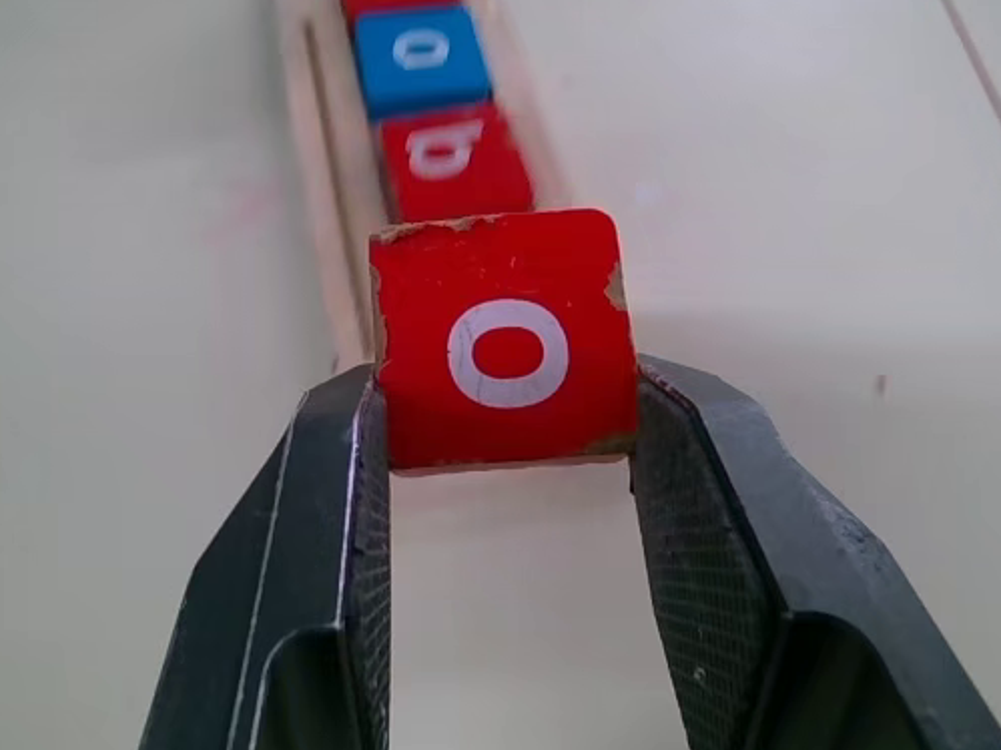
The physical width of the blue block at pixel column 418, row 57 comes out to 3.1 cm.
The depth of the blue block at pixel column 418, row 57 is 20.2 cm.
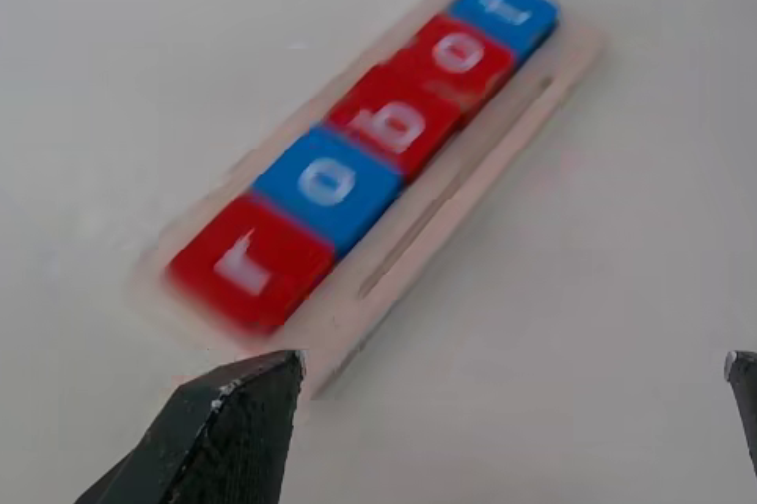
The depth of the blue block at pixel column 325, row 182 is 17.5 cm.
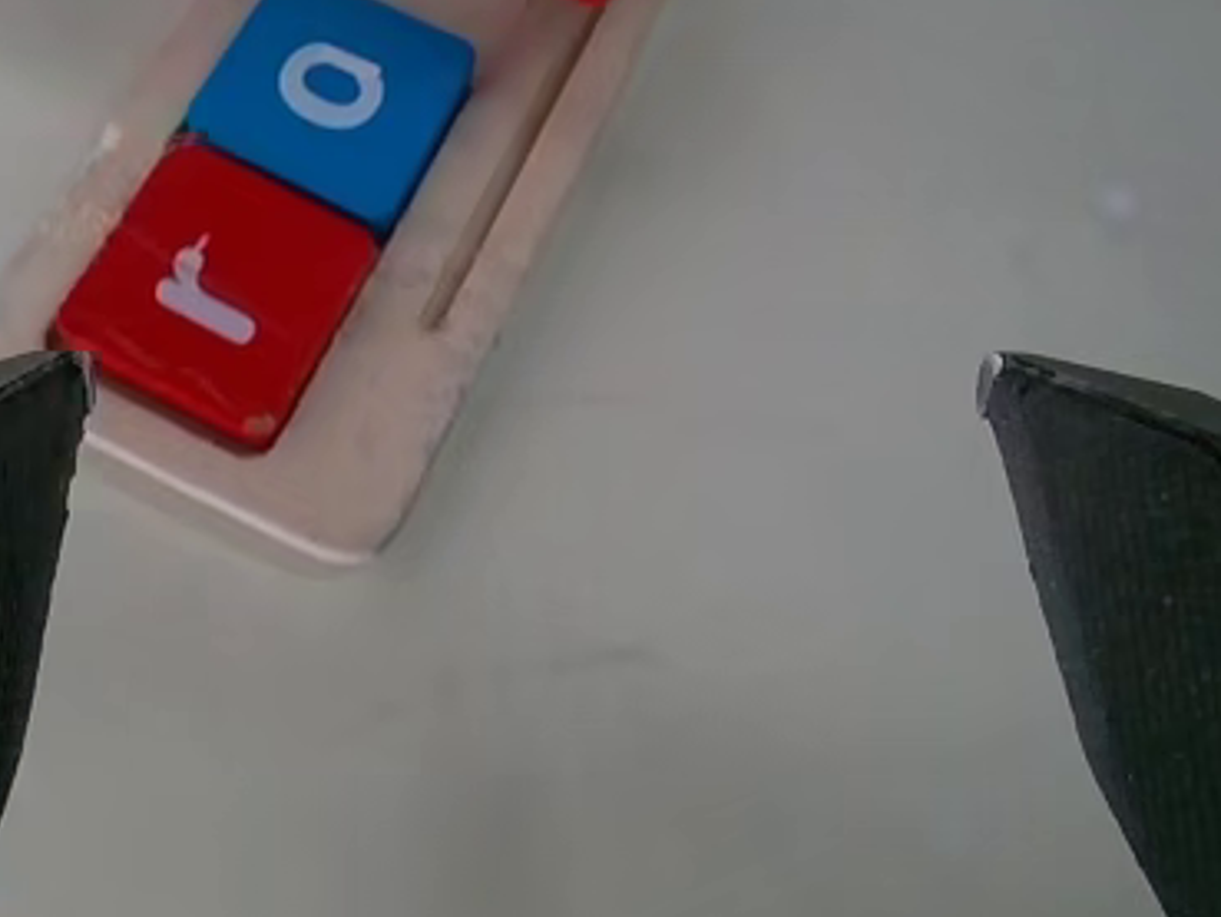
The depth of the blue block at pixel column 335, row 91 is 18.3 cm.
